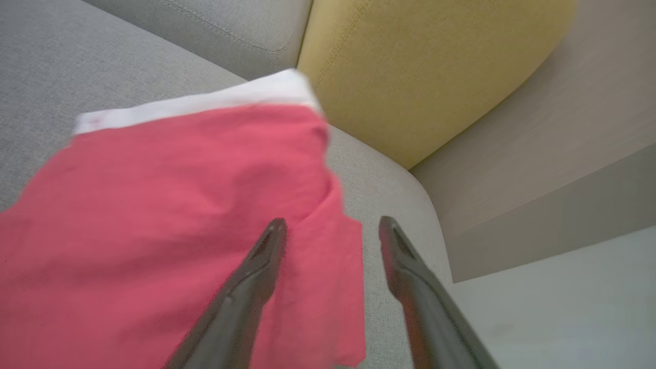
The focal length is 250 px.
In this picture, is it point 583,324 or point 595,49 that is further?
point 583,324

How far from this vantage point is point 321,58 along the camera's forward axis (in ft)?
1.310

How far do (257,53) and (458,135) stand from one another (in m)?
0.411

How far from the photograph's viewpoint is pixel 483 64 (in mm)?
363

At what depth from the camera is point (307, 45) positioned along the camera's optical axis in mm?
441

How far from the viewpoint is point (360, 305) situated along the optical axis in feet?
0.761

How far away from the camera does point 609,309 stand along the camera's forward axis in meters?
0.410

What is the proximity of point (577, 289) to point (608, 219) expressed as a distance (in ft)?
0.496

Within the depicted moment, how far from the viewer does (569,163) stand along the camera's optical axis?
0.329 meters

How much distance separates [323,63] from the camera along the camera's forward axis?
398 millimetres

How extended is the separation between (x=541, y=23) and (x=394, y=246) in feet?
1.447

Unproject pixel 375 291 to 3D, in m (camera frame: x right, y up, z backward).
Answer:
(0.051, -0.094, -0.275)

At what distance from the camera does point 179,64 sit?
295mm

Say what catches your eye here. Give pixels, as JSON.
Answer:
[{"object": "blurred red cloth", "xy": [168, 221]}]

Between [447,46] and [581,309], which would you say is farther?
[581,309]

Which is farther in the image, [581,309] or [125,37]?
[581,309]

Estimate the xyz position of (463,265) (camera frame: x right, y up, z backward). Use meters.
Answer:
(0.264, -0.119, -0.494)

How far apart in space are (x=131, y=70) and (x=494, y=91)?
1.615ft
